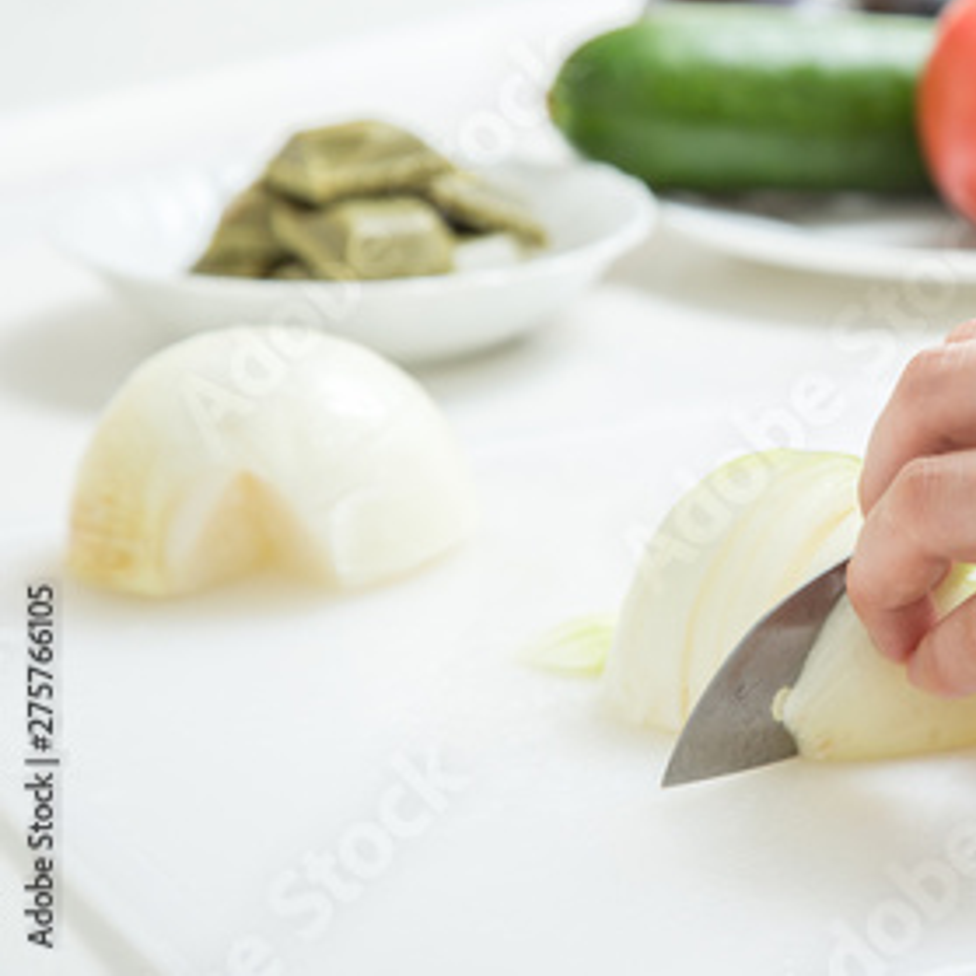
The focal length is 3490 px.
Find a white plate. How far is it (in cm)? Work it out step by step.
Position in the image: (379, 306)
Endpoints: (64, 250), (652, 222)
Apparent size = √((652 − 64)² + (250 − 222)²) = 589 px
Physical size ≈ 14.8 cm
Distance from the camera = focal length × physical size ÷ apparent size = 3490 × 14.8 ÷ 589 = 87.7 cm
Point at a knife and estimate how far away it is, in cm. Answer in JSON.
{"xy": [802, 613], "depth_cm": 70.2}
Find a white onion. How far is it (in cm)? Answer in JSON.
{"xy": [750, 578], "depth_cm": 71.2}
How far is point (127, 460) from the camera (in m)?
0.76
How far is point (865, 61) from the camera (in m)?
0.98
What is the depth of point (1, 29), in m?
1.03
